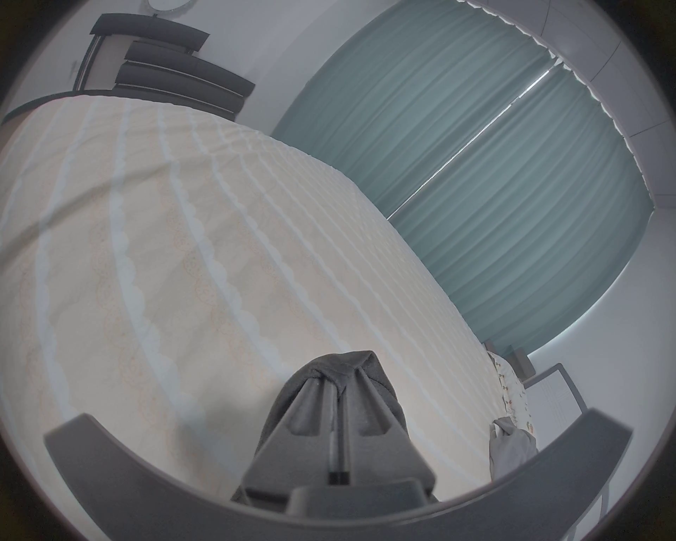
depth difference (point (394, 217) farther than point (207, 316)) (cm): 125.9
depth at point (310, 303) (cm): 21.3
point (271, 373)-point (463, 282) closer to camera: point (271, 373)
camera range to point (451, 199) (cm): 115.9
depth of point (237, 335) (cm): 13.3
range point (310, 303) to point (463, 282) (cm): 143.3
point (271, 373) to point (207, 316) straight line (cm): 6.9
